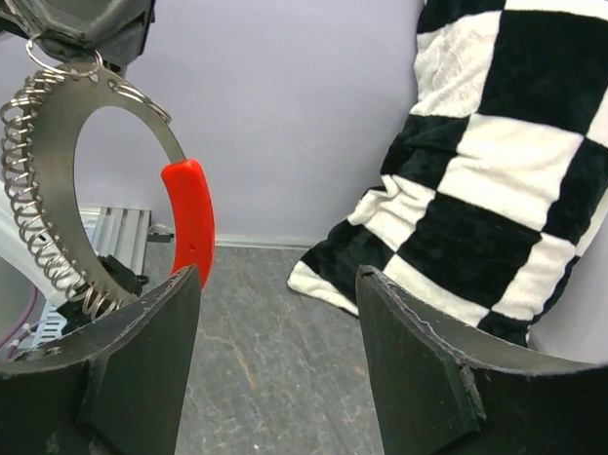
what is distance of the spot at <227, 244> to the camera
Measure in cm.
79.0 centimetres
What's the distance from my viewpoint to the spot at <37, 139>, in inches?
5.7 inches
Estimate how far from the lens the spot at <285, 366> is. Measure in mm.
619 millimetres
